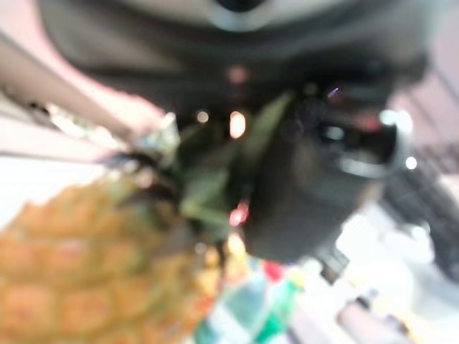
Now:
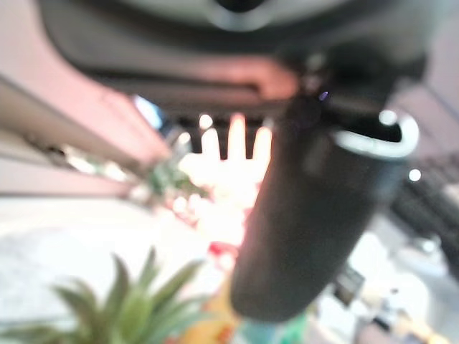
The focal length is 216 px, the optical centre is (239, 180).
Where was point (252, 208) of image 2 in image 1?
moved
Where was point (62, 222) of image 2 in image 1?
[44, 184]
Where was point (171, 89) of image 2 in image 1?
on the gripper
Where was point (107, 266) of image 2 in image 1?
hidden
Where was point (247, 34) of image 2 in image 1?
on the gripper
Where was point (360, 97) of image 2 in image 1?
on the gripper
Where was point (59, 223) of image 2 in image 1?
[41, 185]
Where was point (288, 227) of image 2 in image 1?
on the gripper
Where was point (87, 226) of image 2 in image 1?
hidden
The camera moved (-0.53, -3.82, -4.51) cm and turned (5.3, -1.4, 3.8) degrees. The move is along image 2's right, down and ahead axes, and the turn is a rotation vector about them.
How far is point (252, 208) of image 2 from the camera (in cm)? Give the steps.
Match in image 1: it moved, so can't triangulate
Depth by eye ≈ 7.1 cm
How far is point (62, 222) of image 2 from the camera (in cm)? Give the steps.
Match in image 1: (44, 184)
Lens distortion: small
Corrected for the turn = (44, 184) rotated by (-5.3, 1.4, -3.8) degrees = (53, 216)
Disparity in x = 53 − 62 = -9 px, too small to triangulate
Depth by eye ≈ 107.5 cm
